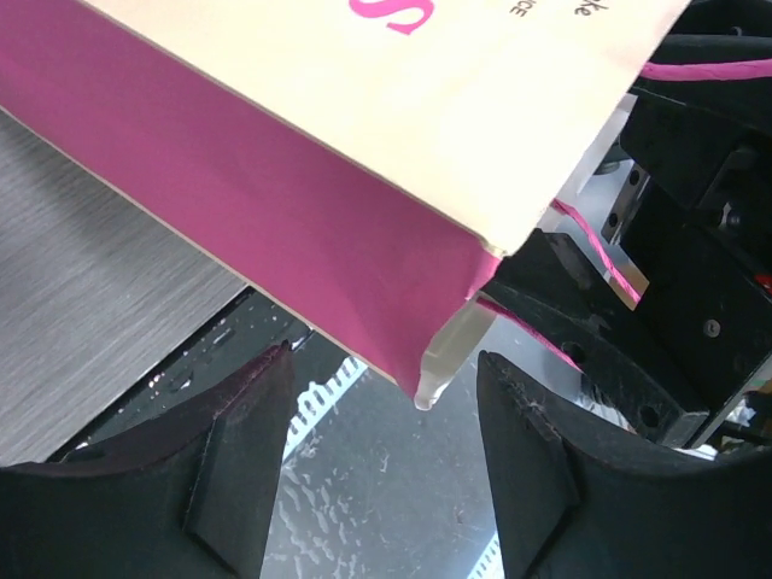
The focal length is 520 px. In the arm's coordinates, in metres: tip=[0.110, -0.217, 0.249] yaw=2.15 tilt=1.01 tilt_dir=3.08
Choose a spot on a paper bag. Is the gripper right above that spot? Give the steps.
Paper bag: pixel (348, 138)
Spot straight below the gripper: (122, 286)
Error right in the picture ≈ -0.030 m, after correcting for the viewing angle (in raw pixels, the point is right of the landing spot)
Error up in the picture ≈ 0.054 m
Picture right, in the arm's axes = (cos(yaw), sin(yaw)) = (cos(2.15), sin(2.15)) = (-0.547, 0.837)
Picture up, in the arm's axes = (-sin(yaw), cos(yaw)) = (-0.837, -0.547)
Move = error right · picture right + error up · picture up = -0.030 · (-0.547, 0.837) + 0.054 · (-0.837, -0.547) = (-0.029, -0.055) m
Goal = tip + move = (0.110, -0.217) + (-0.029, -0.055) = (0.081, -0.272) m
Length of the move = √((-0.029)² + (-0.055)²) = 0.062 m
Lined up (within 0.02 m)? 0.062 ≥ 0.02, so no
